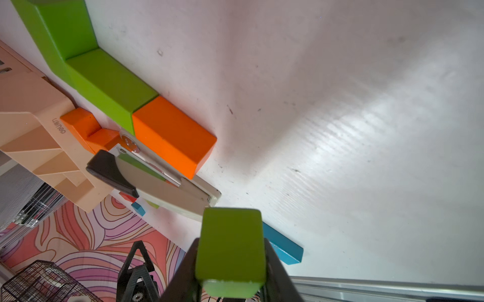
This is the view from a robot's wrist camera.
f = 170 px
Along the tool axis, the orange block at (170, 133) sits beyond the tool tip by 2 inches.
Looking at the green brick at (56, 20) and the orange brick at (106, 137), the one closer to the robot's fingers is the green brick.
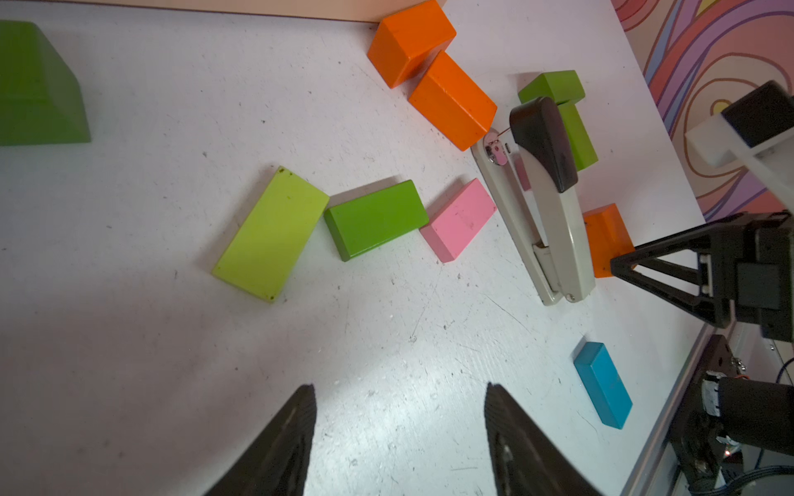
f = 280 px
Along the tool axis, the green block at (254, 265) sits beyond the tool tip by 2 inches.
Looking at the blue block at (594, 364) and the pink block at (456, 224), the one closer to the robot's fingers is the pink block.
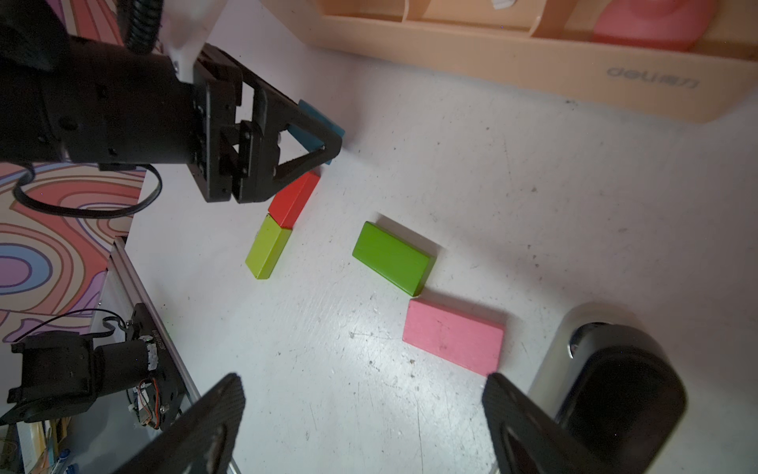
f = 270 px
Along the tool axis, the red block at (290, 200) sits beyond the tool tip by 7 inches.
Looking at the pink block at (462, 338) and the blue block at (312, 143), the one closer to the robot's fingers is the pink block.
